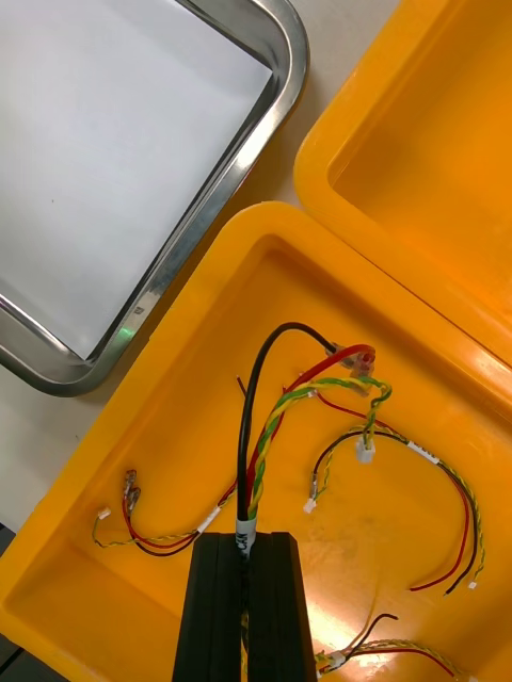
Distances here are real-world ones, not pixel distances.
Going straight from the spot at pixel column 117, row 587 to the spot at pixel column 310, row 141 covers 327 mm.
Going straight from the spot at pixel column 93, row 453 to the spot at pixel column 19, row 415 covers 115 mm.
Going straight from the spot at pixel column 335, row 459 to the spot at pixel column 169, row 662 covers 185 mm.
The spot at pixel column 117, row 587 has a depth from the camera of 312 mm.
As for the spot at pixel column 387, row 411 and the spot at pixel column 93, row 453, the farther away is the spot at pixel column 387, row 411.
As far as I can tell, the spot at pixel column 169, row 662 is 291 mm from the camera.
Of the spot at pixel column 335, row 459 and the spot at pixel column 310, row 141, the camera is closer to the spot at pixel column 310, row 141.
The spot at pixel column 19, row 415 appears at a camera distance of 306 mm.
